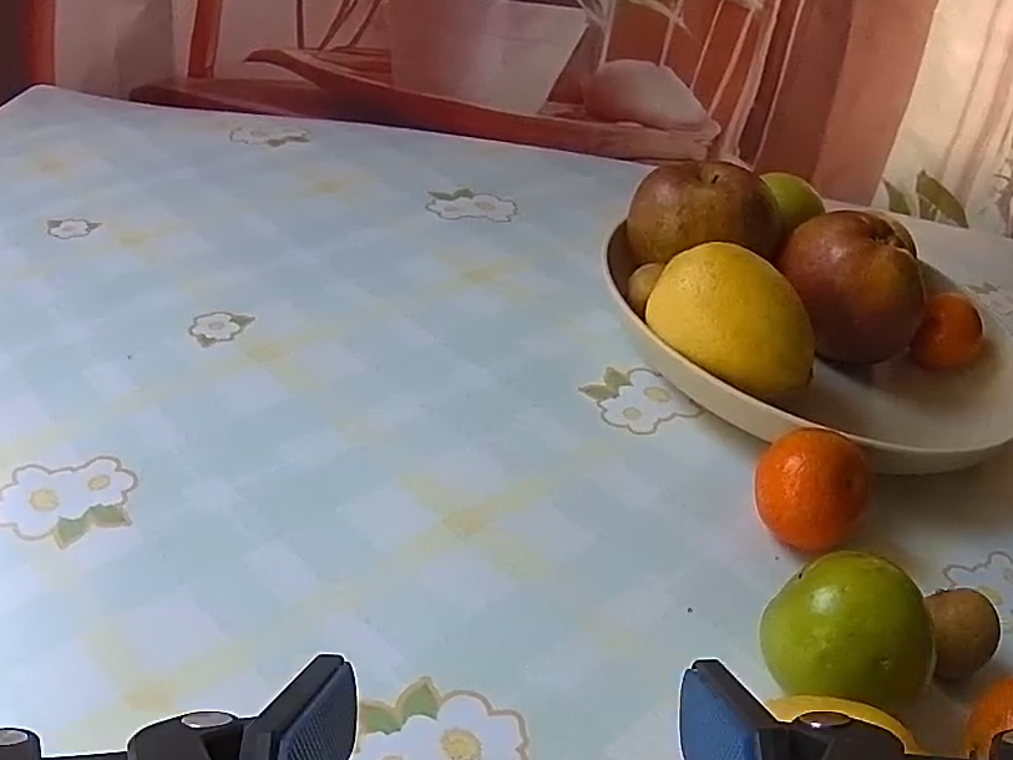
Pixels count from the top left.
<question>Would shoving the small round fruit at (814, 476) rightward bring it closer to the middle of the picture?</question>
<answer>no</answer>
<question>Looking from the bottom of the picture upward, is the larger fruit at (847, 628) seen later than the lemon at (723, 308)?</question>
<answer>no</answer>
